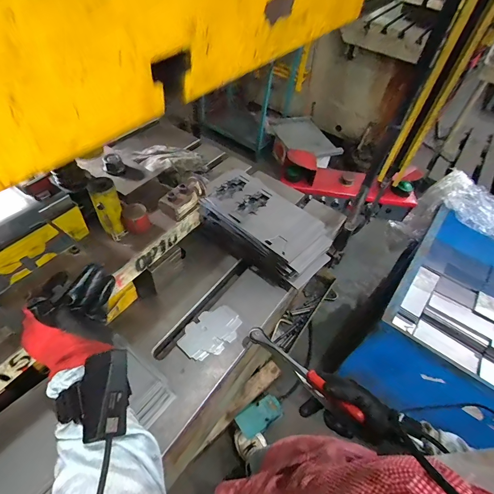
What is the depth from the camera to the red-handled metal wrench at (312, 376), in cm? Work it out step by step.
Edges: (250, 330), (360, 423)
Actual size across the line of sight ≈ 22.9 cm
Apparent size = sqrt((360 - 250)^2 + (423 - 330)^2) = 144 px
Focal length ≈ 310 px
Distance = focal length * actual size / apparent size = 310 * 22.9 / 144 = 49.3 cm
